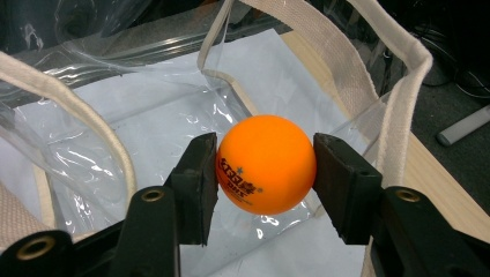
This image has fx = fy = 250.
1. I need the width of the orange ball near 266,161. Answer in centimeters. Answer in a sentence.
From the image, the width of the orange ball near 266,161 is estimated at 3.3 cm.
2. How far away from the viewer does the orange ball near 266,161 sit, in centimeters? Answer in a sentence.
The orange ball near 266,161 sits 7.3 cm from the camera.
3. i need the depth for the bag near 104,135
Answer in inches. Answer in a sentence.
The camera sees the bag near 104,135 at a depth of 3.8 in.
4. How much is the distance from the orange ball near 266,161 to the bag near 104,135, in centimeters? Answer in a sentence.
Measured point to point, the orange ball near 266,161 and the bag near 104,135 are 6.5 cm apart.
